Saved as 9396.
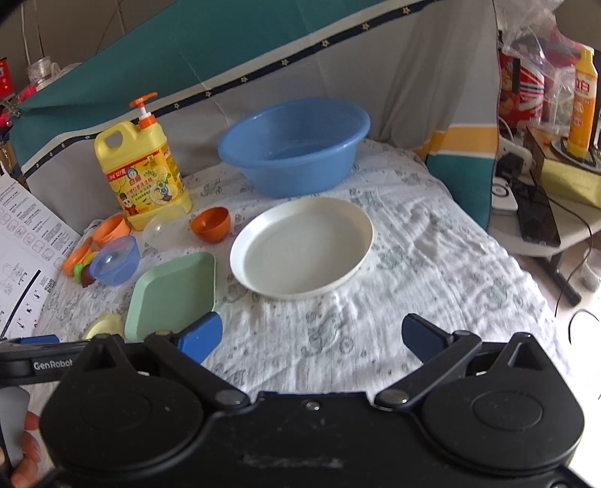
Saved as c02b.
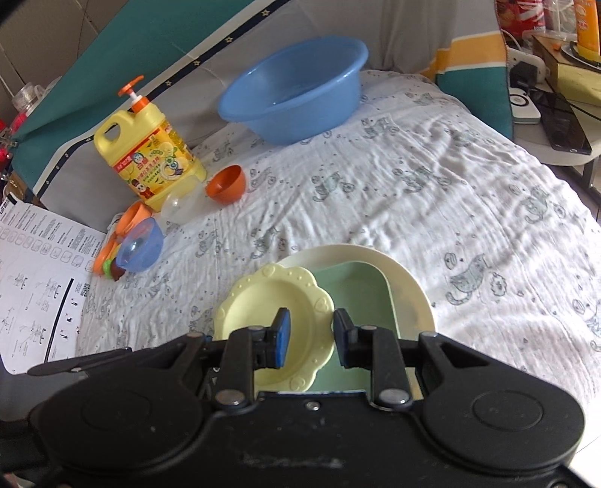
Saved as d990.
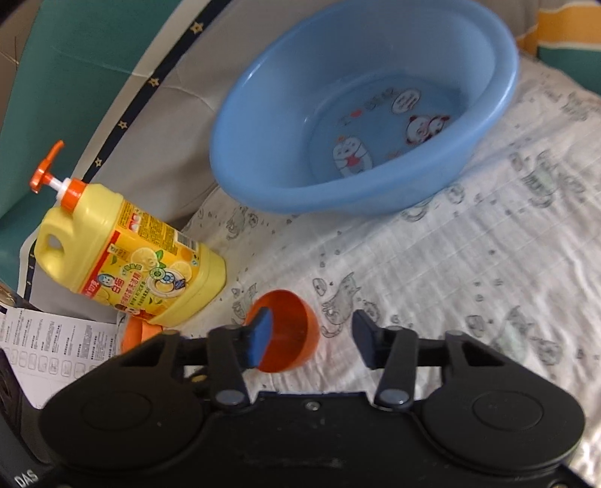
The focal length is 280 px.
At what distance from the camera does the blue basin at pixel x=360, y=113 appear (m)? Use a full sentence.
Seen from the camera, the blue basin at pixel x=360, y=113 lies at a depth of 0.290 meters.
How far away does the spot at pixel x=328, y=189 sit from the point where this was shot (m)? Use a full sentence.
The spot at pixel x=328, y=189 appears at a camera distance of 0.140 meters.
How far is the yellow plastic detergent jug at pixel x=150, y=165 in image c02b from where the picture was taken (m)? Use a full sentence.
The yellow plastic detergent jug at pixel x=150, y=165 in image c02b is at a depth of 0.447 meters.
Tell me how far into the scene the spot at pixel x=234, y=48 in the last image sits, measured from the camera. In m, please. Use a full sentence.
The camera sees the spot at pixel x=234, y=48 in the last image at a depth of 0.265 meters.
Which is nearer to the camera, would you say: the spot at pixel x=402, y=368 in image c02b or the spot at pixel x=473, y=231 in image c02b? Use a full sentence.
Of the spot at pixel x=402, y=368 in image c02b and the spot at pixel x=473, y=231 in image c02b, the one in front from the camera's view is the spot at pixel x=402, y=368 in image c02b.
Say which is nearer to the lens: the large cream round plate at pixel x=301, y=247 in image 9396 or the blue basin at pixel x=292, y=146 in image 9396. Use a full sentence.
Out of the large cream round plate at pixel x=301, y=247 in image 9396 and the blue basin at pixel x=292, y=146 in image 9396, closest to the camera is the large cream round plate.
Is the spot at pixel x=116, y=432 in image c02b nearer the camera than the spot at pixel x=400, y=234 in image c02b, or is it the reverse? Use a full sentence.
Between the spot at pixel x=116, y=432 in image c02b and the spot at pixel x=400, y=234 in image c02b, the one closer to the camera is the spot at pixel x=116, y=432 in image c02b.
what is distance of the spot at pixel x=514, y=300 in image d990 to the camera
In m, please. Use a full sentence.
The image puts the spot at pixel x=514, y=300 in image d990 at a depth of 0.136 meters.
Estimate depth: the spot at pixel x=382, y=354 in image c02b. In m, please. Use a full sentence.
The spot at pixel x=382, y=354 in image c02b appears at a camera distance of 0.077 meters.
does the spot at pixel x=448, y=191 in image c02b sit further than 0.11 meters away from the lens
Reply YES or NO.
YES.
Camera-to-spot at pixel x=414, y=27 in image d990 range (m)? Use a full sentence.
Measured from the camera, the spot at pixel x=414, y=27 in image d990 is 0.198 meters away.
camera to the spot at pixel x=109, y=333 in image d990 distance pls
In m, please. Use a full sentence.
The range from the camera to the spot at pixel x=109, y=333 in image d990 is 0.561 meters.
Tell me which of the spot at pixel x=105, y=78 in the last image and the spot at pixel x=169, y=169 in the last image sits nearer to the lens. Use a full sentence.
Comparing the spot at pixel x=105, y=78 in the last image and the spot at pixel x=169, y=169 in the last image, the smaller distance from the camera belongs to the spot at pixel x=105, y=78 in the last image.
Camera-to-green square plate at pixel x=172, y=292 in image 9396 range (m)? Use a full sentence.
The camera sees the green square plate at pixel x=172, y=292 in image 9396 at a depth of 0.358 meters.
